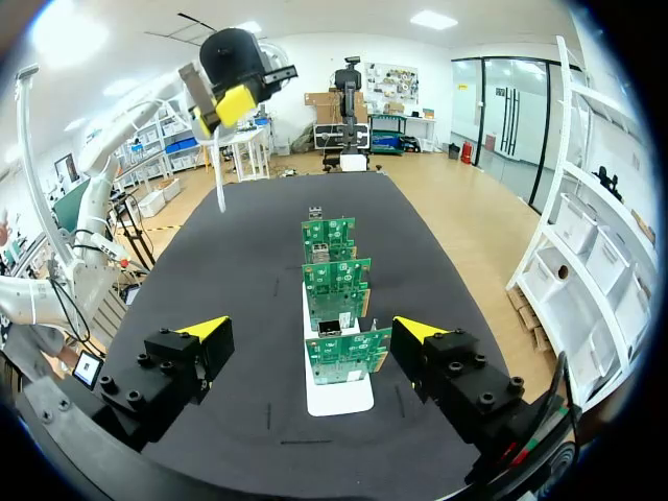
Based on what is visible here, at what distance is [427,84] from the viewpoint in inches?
125.78

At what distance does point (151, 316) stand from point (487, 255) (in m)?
2.031

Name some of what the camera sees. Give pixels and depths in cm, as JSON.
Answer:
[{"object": "white holder", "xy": [338, 398], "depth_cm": 21.5}]

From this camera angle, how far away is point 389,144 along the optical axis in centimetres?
359.0

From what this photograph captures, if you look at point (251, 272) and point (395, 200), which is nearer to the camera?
point (251, 272)

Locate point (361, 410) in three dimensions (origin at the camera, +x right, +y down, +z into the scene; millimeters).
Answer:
(48, 195, 200)

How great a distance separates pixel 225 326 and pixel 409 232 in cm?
46.5

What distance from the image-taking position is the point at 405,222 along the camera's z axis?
51.0cm

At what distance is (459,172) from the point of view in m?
2.908

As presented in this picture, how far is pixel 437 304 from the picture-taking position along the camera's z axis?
31.7 cm

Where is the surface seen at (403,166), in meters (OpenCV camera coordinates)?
(1.263, -1.180, 3.059)

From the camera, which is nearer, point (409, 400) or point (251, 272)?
point (409, 400)

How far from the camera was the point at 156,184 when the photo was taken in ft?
11.307

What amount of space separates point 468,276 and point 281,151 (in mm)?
3764

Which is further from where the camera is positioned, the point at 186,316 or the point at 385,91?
the point at 385,91

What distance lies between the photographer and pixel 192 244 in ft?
1.629

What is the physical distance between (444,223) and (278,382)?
6.578ft

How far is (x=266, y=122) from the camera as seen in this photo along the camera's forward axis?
10.137 feet
